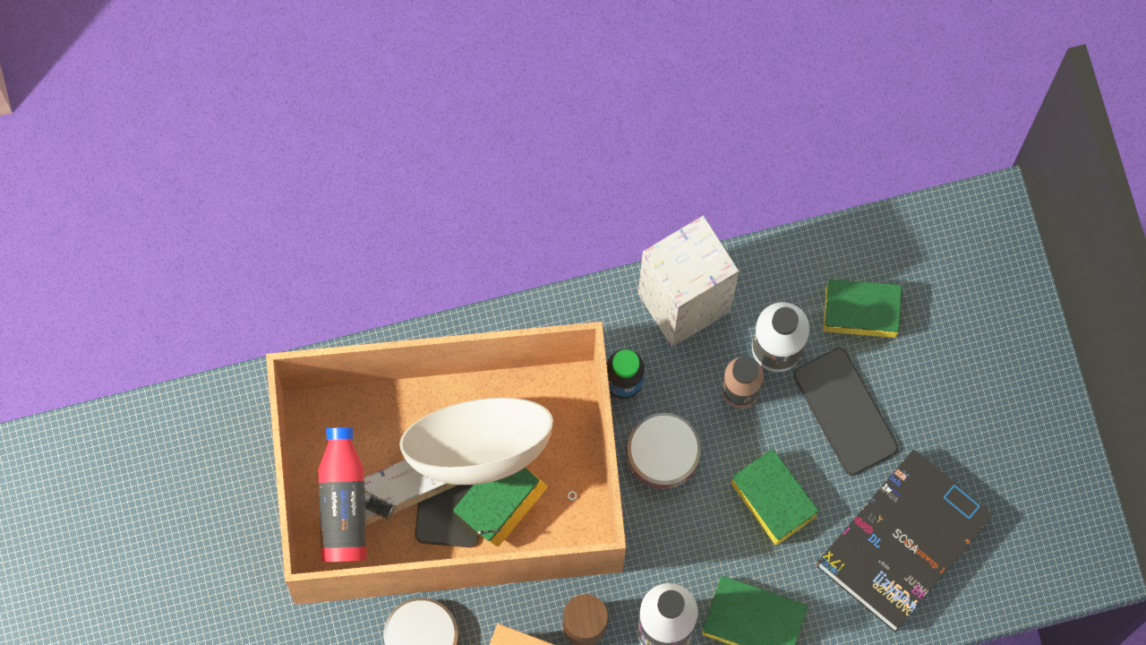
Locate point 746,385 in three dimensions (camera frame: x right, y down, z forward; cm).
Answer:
(19.8, 7.2, 419.3)

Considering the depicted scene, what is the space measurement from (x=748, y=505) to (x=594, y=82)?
1119 mm

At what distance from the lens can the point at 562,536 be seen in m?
4.245

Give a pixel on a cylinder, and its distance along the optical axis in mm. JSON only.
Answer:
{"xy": [585, 620], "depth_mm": 4152}

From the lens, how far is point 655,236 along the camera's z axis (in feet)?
16.910

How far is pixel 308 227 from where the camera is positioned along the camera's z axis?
515.2 cm

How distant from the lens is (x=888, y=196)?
517.1 cm

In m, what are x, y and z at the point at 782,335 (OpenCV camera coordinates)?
(0.240, 0.015, 4.178)

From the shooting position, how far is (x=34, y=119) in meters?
5.184

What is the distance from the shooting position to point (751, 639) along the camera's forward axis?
4.194 meters

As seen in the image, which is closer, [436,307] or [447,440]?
[447,440]

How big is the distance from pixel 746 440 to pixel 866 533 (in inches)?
7.13

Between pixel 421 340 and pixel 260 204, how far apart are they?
1.085 metres

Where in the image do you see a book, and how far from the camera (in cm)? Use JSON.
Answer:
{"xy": [903, 540], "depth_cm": 421.6}

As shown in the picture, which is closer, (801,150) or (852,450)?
(852,450)

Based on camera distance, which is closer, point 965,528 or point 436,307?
point 965,528

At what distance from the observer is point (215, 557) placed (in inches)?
166.87

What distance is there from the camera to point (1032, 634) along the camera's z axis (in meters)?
5.032

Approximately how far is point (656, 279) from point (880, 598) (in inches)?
17.86
